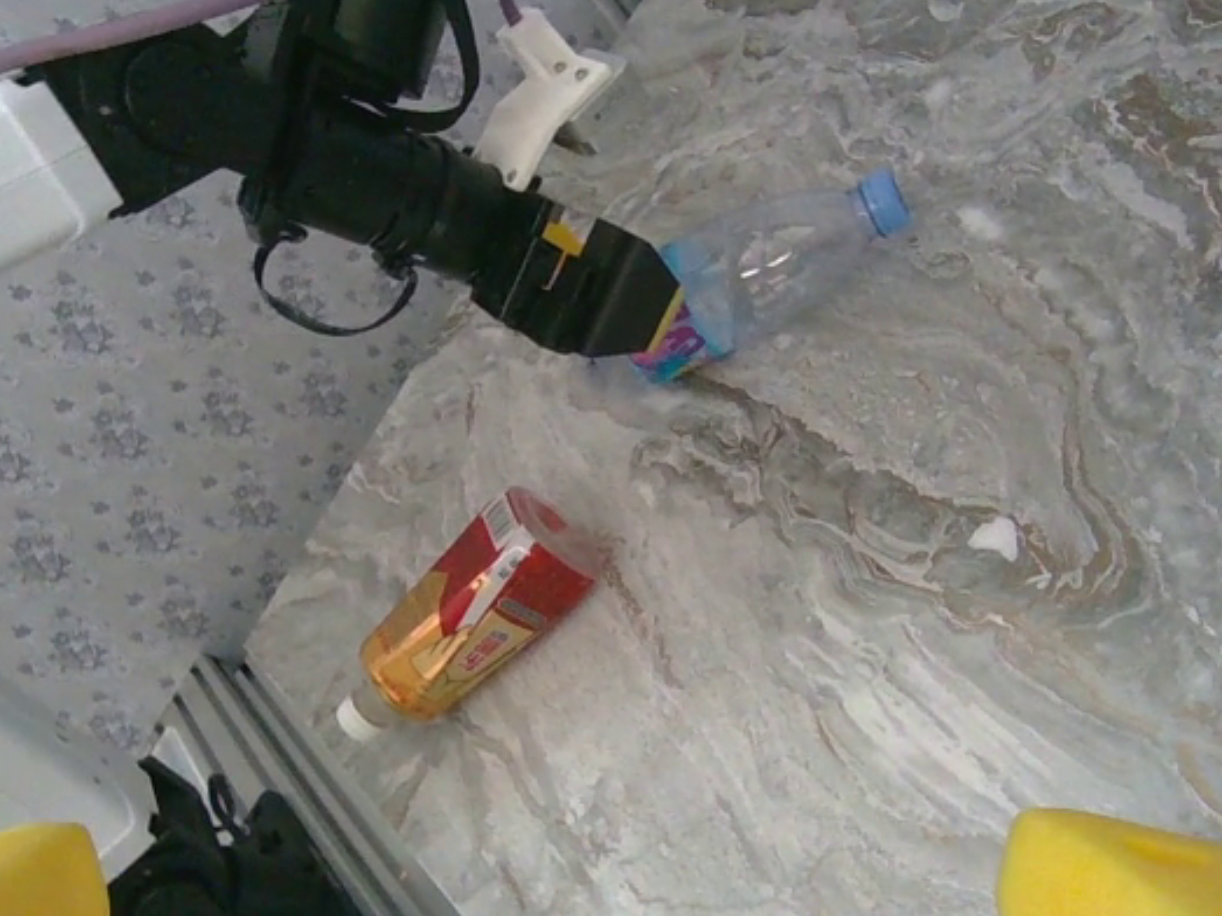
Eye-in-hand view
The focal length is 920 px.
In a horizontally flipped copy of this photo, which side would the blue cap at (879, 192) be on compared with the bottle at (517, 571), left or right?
Left
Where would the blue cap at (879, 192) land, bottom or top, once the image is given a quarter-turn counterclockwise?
Top
